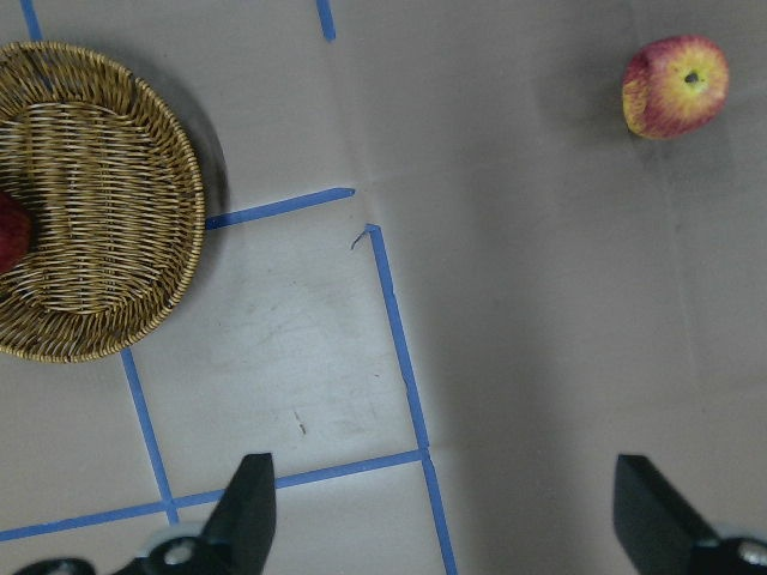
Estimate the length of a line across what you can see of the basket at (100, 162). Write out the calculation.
Real size ≈ 23.6 cm
Edges: (102, 55), (102, 356)
Size in the image = 356 − 55 = 301 px
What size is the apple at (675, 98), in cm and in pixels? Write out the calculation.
Real size ≈ 6.9 cm
Edges: (675, 36), (675, 135)
Size in the image = 135 − 36 = 99 px
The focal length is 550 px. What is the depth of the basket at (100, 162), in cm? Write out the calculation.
Depth = focal length × real size ÷ size in the image = 550 × 23.6 ÷ 301 = 43.1 cm
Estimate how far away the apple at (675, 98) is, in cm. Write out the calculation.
Depth = focal length × real size ÷ size in the image = 550 × 6.9 ÷ 99 = 38.3 cm
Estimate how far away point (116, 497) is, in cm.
50.1
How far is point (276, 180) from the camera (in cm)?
46.6
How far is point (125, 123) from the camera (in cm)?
45.9
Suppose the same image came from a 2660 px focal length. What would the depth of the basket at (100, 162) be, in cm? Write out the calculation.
Depth = focal length × real size ÷ size in the image = 2660 × 23.6 ÷ 301 = 208.6 cm
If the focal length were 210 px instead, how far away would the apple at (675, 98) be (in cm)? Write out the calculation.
Depth = focal length × real size ÷ size in the image = 210 × 6.9 ÷ 99 = 14.6 cm
